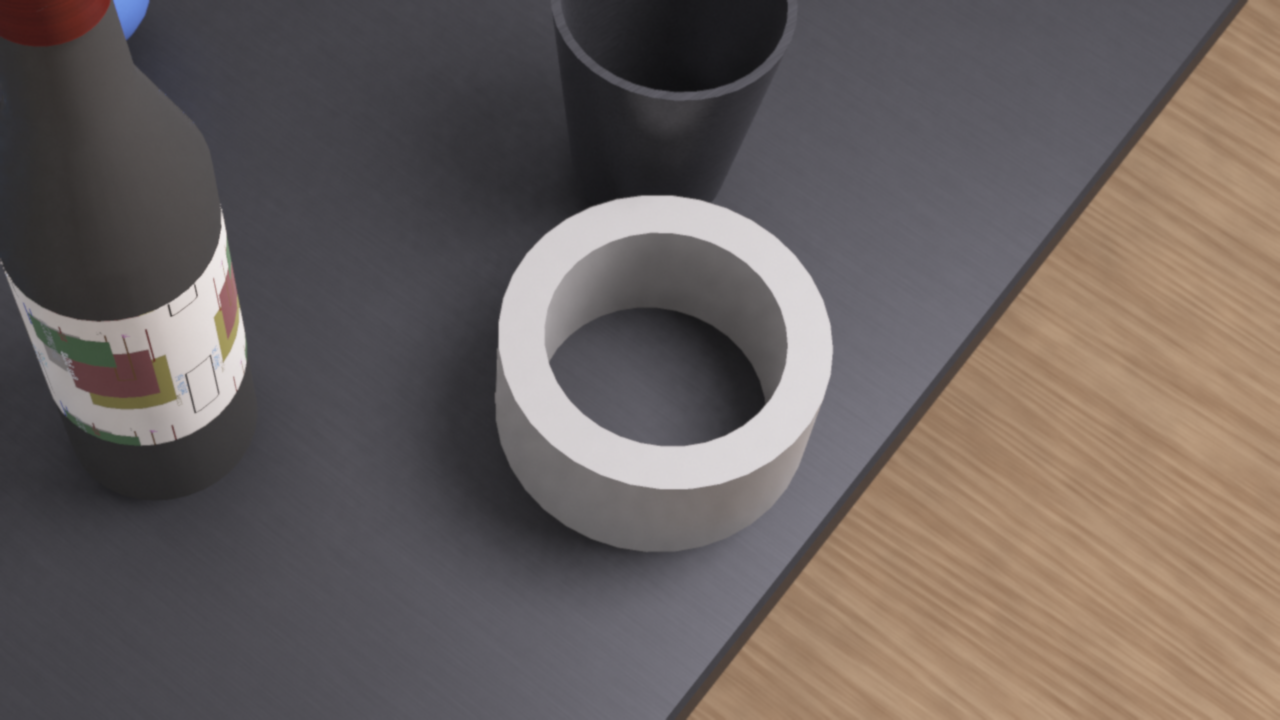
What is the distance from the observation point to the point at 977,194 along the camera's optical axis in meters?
0.707

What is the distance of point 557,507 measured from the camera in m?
0.626

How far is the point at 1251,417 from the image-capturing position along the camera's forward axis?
4.871ft

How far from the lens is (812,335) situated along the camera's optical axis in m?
0.618

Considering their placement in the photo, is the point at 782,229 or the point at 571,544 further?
the point at 782,229

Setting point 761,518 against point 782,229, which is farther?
point 782,229

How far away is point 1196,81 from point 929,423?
0.409 meters

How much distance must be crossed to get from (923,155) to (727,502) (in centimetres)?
17.5

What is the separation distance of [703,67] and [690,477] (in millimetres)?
169

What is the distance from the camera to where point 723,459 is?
23.41 inches

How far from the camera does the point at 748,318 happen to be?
2.134 ft

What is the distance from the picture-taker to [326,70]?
709 mm

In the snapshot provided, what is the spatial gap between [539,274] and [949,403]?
2.919ft

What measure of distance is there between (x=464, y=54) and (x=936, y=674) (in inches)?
30.51

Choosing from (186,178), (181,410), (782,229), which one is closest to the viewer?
(186,178)

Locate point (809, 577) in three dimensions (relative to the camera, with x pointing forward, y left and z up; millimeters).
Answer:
(1392, -119, -153)

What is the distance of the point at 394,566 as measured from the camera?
62.1cm

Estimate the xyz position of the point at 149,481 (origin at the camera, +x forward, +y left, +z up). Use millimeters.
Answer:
(612, 152, -38)

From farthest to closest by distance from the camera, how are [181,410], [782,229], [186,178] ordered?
1. [782,229]
2. [181,410]
3. [186,178]

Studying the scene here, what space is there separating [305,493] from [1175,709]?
0.902 m

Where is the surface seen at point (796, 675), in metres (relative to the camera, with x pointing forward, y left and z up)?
(1.357, -0.107, -0.216)

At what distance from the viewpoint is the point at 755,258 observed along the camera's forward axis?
629mm

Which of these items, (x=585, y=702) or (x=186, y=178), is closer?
(x=186, y=178)
